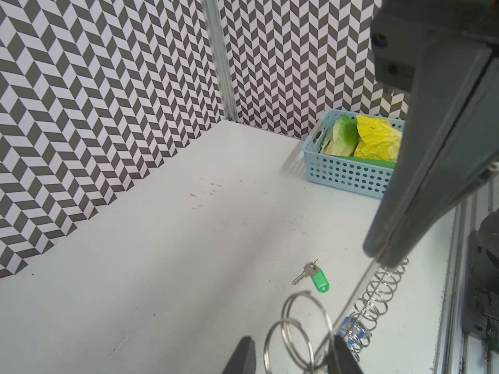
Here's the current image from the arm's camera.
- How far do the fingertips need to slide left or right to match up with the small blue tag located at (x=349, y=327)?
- 102 millimetres right
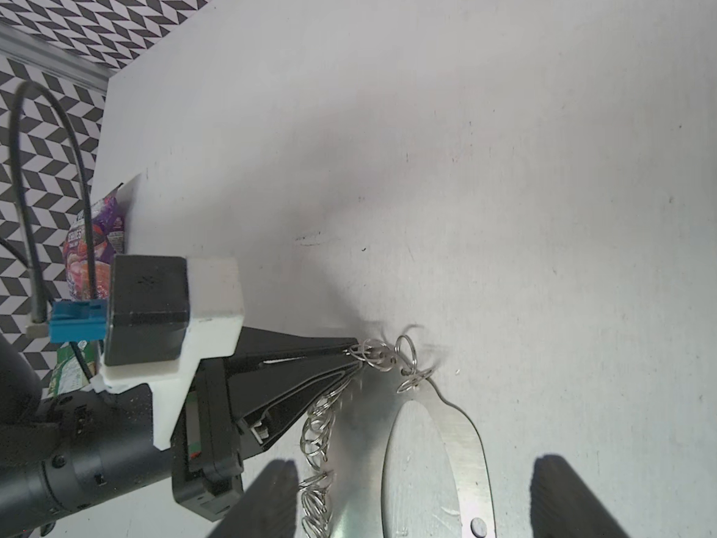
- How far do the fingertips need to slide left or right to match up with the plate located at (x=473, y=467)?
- 41 millimetres right
